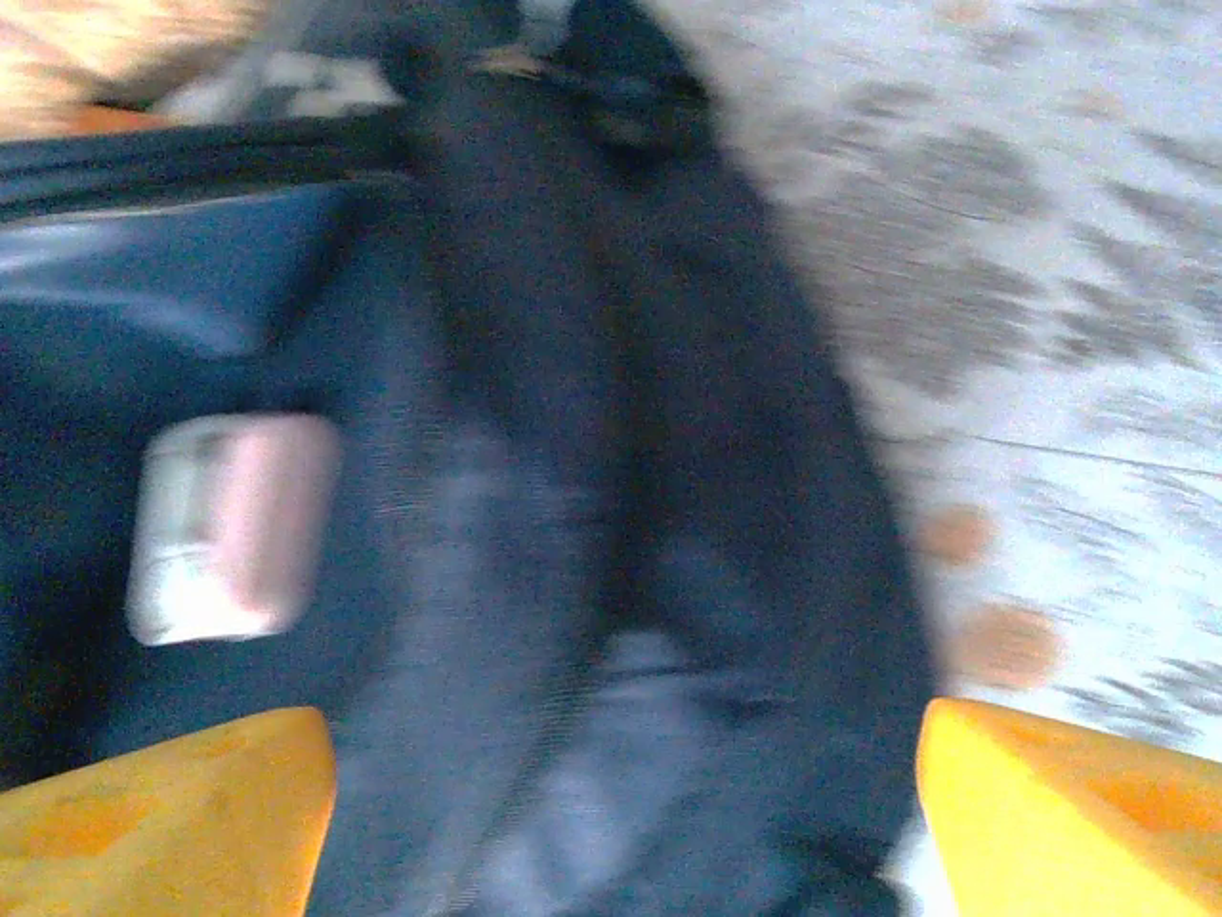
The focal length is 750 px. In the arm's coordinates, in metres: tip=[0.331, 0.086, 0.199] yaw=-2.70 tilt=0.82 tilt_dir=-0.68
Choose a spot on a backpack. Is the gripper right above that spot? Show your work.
Backpack: at (608, 648)
Spot straight below the gripper: (773, 709)
Gap right in the image ≈ -0.026 m
Gap up in the image ≈ 0.013 m
Image right, in the arm's axes = (cos(yaw), sin(yaw)) = (cos(-2.70), sin(-2.70)) = (-0.904, -0.427)
Image up, in the arm's axes = (-sin(yaw), cos(yaw)) = (0.427, -0.904)
Move = gap right × image right + gap up × image up = -0.026 × (-0.904, -0.427) + 0.013 × (0.427, -0.904) = (0.029, -0.001) m
Target = tip + move = (0.331, 0.086) + (0.029, -0.001) = (0.360, 0.085) m
Distance to move = √(0.029² + (-0.001)²) = 0.029 m
Lined up (within 0.02 m)? 0.029 ≥ 0.02, so no
